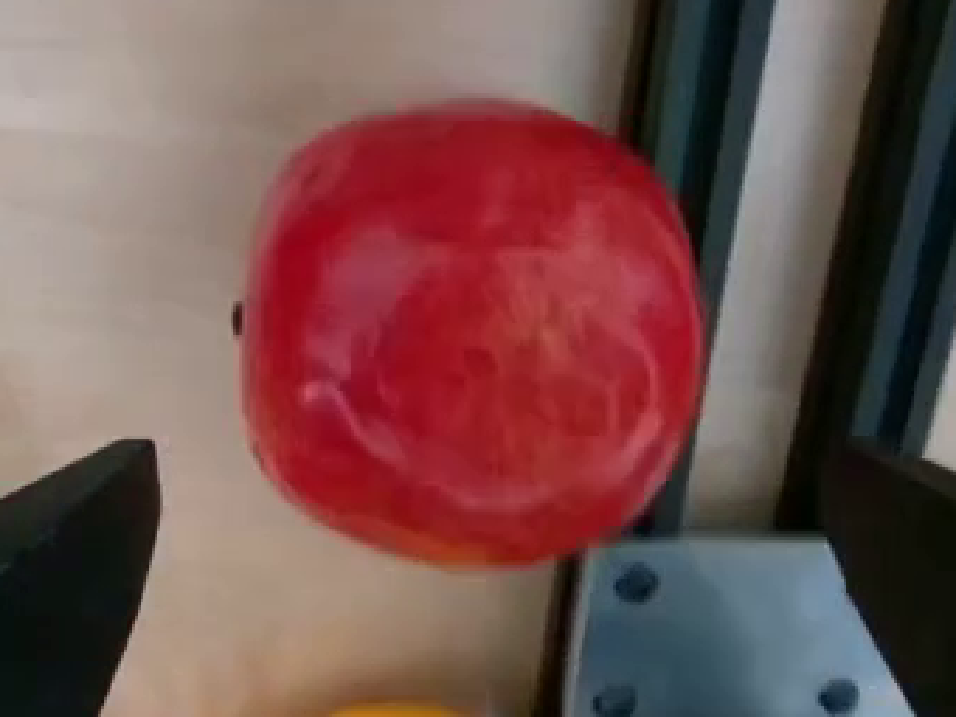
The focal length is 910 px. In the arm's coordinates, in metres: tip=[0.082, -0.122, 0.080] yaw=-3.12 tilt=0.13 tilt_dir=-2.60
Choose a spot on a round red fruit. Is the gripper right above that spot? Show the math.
Round red fruit: pixel (473, 336)
Spot straight below the gripper: (465, 422)
Offset right in the image ≈ 0.001 m
Offset up in the image ≈ 0.012 m
Image right, in the arm's axes = (cos(yaw), sin(yaw)) = (cos(-3.12), sin(-3.12)) = (-1.000, -0.022)
Image up, in the arm's axes = (-sin(yaw), cos(yaw)) = (0.022, -1.000)
Move = offset right × image right + offset up × image up = 0.001 × (-1.000, -0.022) + 0.012 × (0.022, -1.000) = (-0.001, -0.012) m
Goal = tip + move = (0.082, -0.122) + (-0.001, -0.012) = (0.081, -0.134) m
Distance to move = √((-0.001)² + (-0.012)²) = 0.012 m
Lined up (within 0.02 m)? 0.012 < 0.02, so yes
